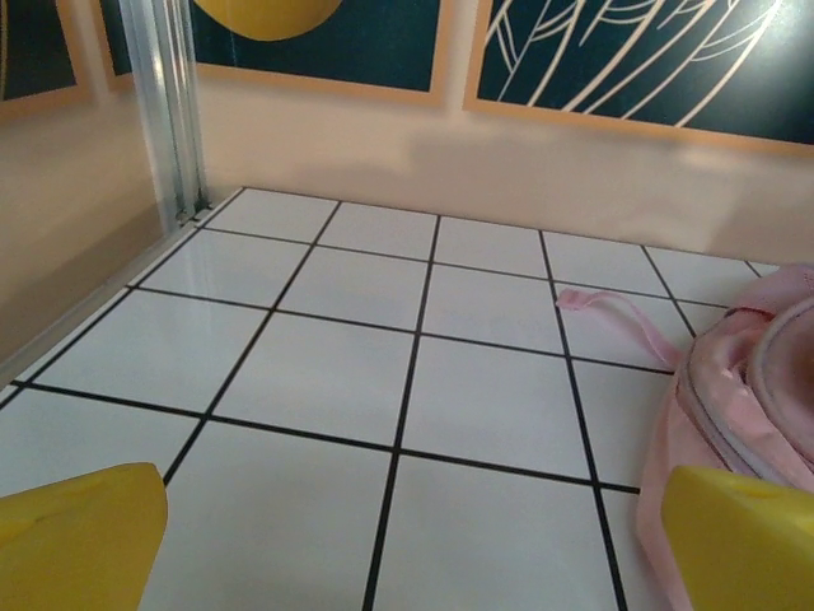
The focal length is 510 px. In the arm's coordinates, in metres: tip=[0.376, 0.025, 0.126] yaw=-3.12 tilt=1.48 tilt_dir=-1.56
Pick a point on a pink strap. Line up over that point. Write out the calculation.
Pink strap: pixel (650, 334)
Where the gripper would land: below the image
Error right in the image ≈ 0.186 m
Error up in the image ≈ 0.236 m
Image right, in the arm's axes = (cos(yaw), sin(yaw)) = (cos(-3.12), sin(-3.12)) = (-1.000, -0.022)
Image up, in the arm's axes = (-sin(yaw), cos(yaw)) = (0.022, -1.000)
Move = error right × image right + error up × image up = 0.186 × (-1.000, -0.022) + 0.236 × (0.022, -1.000) = (-0.181, -0.240) m
New position = tip + move = (0.376, 0.025) + (-0.181, -0.240) = (0.195, -0.215) m
Distance to move = √((-0.181)² + (-0.240)²) = 0.301 m
Lined up before moving (within 0.02 m)? 0.301 ≥ 0.02, so no
